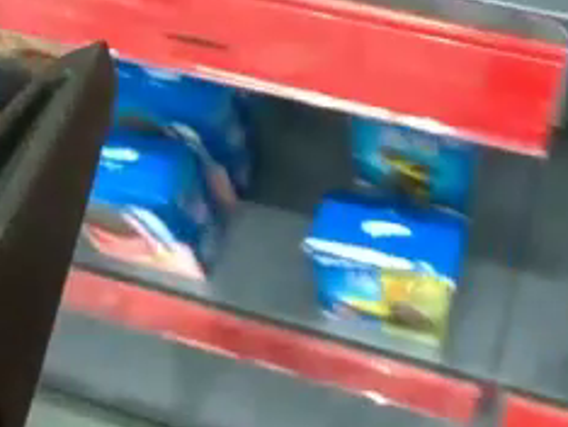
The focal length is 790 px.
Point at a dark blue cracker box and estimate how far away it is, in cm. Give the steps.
Position in the image: (384, 246)
Opposite edges: (303, 246), (457, 279)
Span in the image = sqrt((457 - 303)^2 + (279 - 246)^2) = 157 px
Actual span: about 10.2 cm
Depth = focal length * actual span / span in the image = 790 * 10.2 / 157 = 51.3 cm
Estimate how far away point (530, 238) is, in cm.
63.7
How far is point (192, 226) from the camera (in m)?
0.589
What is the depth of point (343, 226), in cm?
52.0
